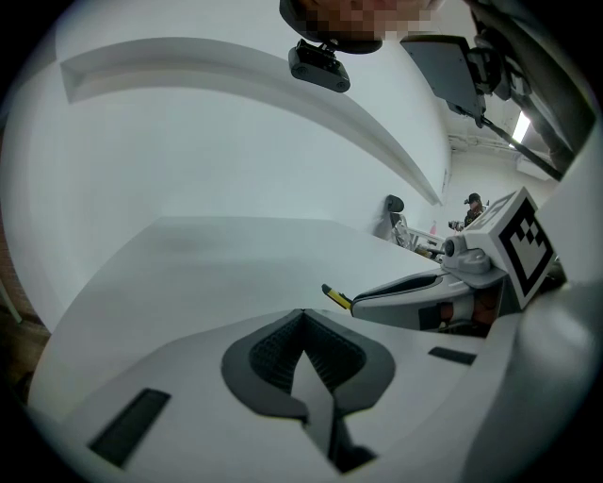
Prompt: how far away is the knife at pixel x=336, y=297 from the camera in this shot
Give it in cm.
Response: 13.1

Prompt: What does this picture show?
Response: A fisheye view over a gripper at a pale table, with a second gripper on the right and a person in the background.

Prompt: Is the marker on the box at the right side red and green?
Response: No, it's black and white.

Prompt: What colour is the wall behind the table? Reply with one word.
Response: White

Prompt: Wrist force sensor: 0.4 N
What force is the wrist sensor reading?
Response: The wrist force sensor reads 0.4 N.

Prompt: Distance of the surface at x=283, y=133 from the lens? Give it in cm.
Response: 63.7

